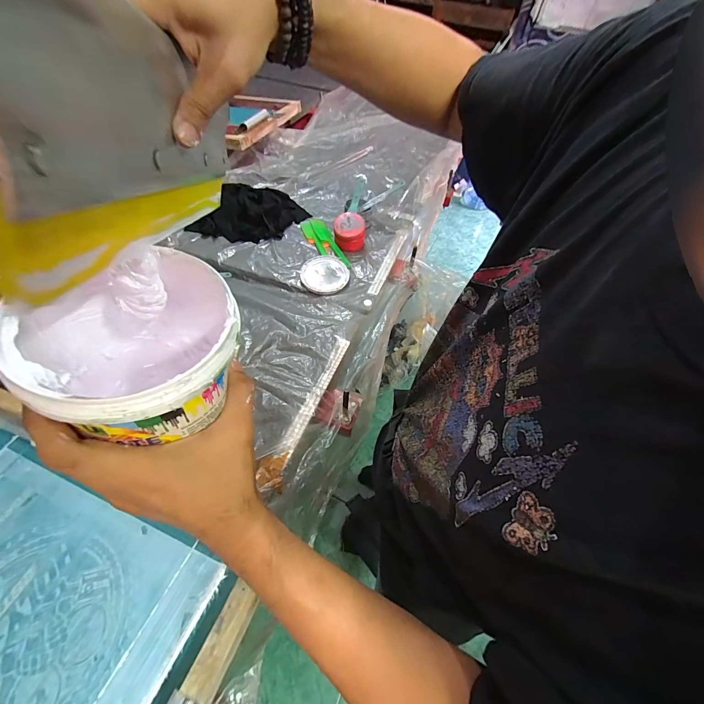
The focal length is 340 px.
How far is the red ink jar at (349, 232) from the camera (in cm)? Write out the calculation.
Edge pixels: (349, 211), (349, 252)
True span ≈ 11.9 cm
Apparent span = 252 - 211 = 41 px
Depth = focal length × true span / apparent span = 340 × 11.9 / 41 = 98.7 cm
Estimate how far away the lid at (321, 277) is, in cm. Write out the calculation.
Edge pixels: (299, 275), (350, 275)
True span ≈ 13.9 cm
Apparent span = 350 - 299 = 51 px
Depth = focal length × true span / apparent span = 340 × 13.9 / 51 = 92.7 cm
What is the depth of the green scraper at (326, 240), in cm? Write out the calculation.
Edge pixels: (307, 219), (347, 267)
True span ≈ 18.8 cm
Apparent span = √((347 - 307)² + (267 - 219)²) = 62 px
Depth = focal length × true span / apparent span = 340 × 18.8 / 62 = 103.1 cm
